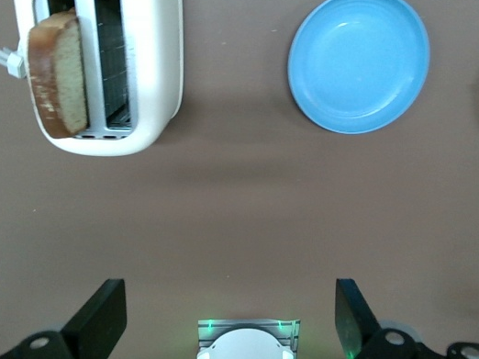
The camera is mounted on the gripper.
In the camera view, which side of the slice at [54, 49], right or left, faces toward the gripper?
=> right
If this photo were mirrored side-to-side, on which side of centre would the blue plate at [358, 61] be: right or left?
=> left
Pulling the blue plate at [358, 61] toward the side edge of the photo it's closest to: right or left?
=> right
